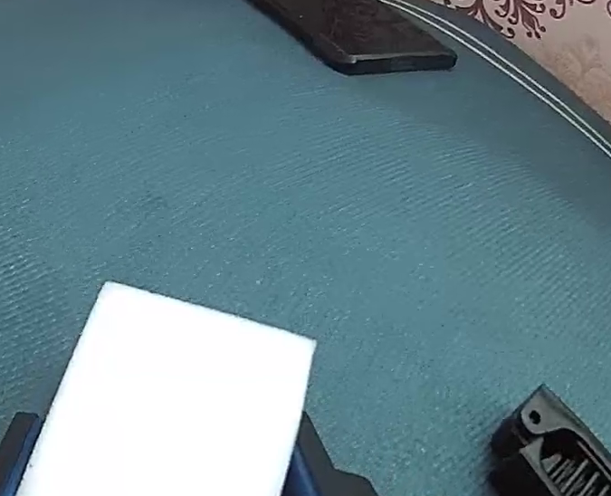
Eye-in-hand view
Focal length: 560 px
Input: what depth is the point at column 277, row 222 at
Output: 0.177 m
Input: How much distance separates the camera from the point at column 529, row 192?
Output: 0.218 m
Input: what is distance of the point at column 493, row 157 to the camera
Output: 0.230 m
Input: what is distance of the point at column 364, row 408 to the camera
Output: 0.138 m
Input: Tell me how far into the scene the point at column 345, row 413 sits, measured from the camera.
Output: 0.135 m
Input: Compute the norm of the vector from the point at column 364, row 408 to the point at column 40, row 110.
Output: 0.167 m
